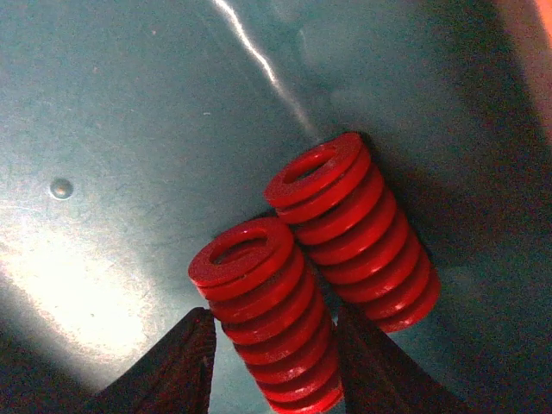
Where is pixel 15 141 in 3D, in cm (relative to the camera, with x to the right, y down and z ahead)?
(-6.7, -1.7, 8.6)

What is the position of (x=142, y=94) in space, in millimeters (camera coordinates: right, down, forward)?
(-35, -29, 88)

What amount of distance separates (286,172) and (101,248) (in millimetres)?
58

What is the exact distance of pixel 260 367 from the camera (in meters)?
0.09

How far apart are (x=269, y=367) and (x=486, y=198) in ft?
0.21

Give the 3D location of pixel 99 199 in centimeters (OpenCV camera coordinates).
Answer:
(-4.9, -0.2, 9.3)

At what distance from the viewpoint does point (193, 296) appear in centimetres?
10.6

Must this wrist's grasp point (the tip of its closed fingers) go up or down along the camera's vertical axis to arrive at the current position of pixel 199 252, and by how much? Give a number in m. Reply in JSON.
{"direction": "up", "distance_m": 0.019}

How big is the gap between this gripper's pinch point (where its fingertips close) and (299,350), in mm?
12

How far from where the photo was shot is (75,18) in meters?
0.08

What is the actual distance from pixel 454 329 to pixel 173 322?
87 mm

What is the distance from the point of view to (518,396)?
0.08 meters

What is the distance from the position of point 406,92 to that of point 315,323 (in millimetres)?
60

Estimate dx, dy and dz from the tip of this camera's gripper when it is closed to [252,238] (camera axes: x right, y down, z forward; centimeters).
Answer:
(-0.7, -2.4, 0.1)

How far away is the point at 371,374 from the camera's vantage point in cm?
6.3

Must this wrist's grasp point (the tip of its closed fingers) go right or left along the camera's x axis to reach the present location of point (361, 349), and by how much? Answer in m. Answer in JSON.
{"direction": "right", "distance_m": 0.017}

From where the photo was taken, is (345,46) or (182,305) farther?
(182,305)

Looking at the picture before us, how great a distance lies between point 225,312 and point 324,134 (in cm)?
5.5

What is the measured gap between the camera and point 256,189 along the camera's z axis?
10.1cm

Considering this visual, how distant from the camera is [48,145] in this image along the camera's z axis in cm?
8.7

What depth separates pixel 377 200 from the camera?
0.08 meters

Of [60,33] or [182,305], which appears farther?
[182,305]

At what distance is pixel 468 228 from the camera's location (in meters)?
0.07

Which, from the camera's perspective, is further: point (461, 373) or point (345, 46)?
point (461, 373)

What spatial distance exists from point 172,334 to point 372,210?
0.05 meters
